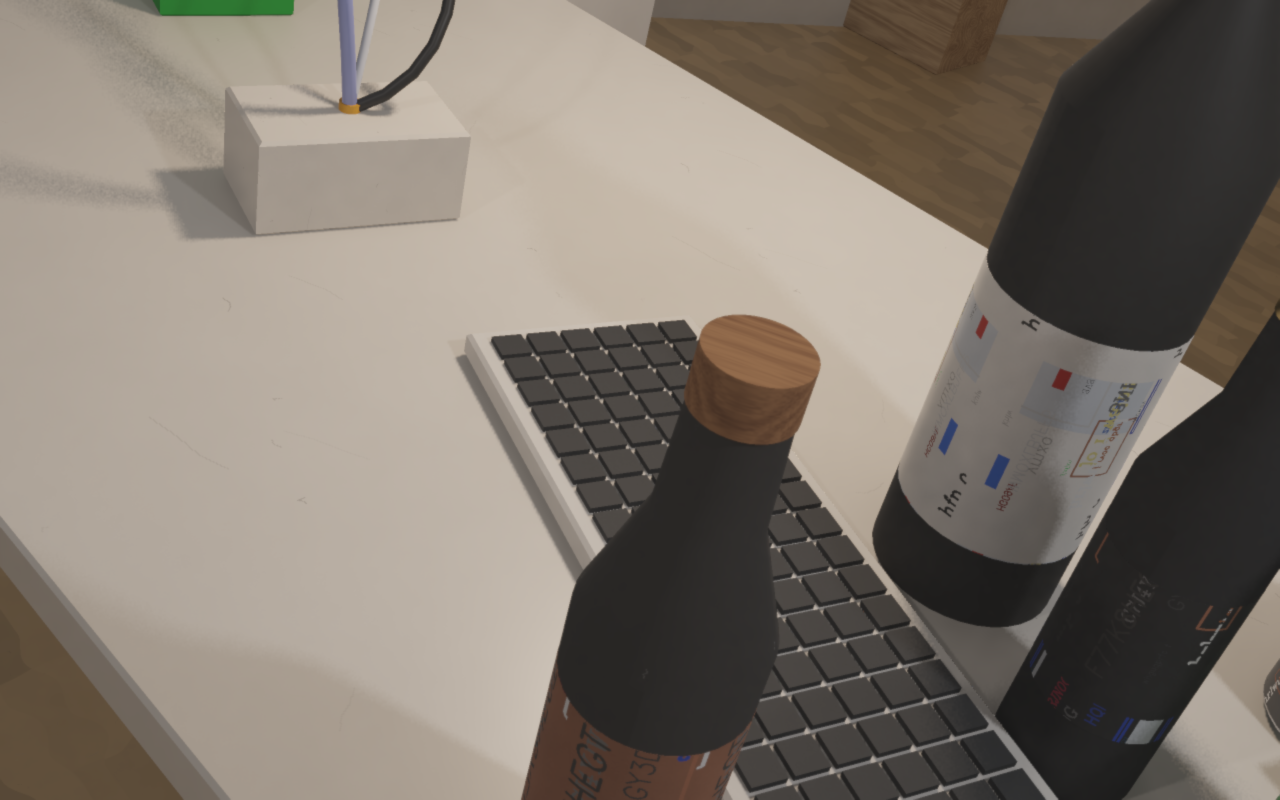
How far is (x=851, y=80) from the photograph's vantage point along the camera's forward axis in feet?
10.77

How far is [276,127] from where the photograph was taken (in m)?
0.72

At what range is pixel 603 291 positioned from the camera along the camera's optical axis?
767 millimetres

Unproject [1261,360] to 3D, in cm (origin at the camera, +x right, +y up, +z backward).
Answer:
(20.2, 1.3, -43.8)

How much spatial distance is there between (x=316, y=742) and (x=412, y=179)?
372 millimetres

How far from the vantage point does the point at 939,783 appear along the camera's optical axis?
1.667 ft

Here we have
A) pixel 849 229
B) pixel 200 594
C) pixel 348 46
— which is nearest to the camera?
pixel 200 594

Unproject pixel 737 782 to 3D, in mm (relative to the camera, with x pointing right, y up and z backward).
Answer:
(36, -140, -493)

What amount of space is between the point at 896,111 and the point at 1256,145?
2803 mm

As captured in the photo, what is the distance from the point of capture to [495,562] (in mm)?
577

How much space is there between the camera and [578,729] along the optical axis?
376 mm

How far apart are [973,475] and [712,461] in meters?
0.27

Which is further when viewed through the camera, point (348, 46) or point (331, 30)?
point (331, 30)

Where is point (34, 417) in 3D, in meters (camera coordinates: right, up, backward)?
(-0.265, -0.008, -0.590)

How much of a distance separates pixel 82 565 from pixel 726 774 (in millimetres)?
284

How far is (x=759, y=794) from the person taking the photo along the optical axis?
487 mm

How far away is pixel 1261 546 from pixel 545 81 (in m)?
0.65

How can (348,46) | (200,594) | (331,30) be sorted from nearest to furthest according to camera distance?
(200,594), (348,46), (331,30)

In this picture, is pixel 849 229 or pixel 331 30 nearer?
pixel 849 229

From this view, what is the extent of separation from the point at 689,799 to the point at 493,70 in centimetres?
69.5

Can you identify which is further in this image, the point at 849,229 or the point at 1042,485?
the point at 849,229

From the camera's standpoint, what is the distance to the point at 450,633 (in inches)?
21.27

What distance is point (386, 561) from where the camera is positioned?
56.5 cm
